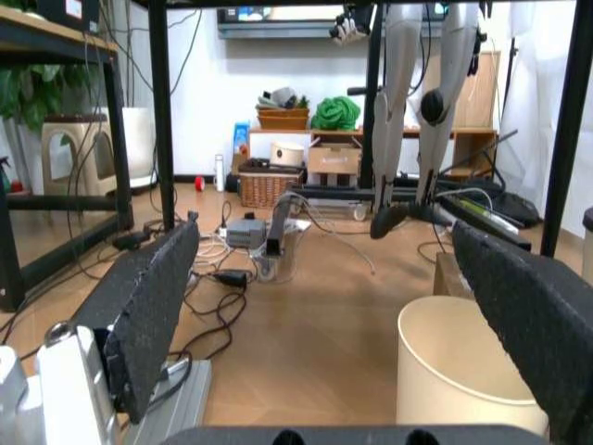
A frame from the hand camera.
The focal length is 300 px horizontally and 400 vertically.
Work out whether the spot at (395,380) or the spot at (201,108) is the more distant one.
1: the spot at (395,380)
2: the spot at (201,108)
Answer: 2: the spot at (201,108)
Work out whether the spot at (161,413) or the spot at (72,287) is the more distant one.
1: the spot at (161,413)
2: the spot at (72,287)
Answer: 2: the spot at (72,287)
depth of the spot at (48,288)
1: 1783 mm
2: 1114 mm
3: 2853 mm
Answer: 2: 1114 mm
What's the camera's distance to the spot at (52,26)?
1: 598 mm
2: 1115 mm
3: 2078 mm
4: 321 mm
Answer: 2: 1115 mm
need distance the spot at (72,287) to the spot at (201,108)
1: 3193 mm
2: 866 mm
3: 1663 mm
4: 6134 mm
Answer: 3: 1663 mm
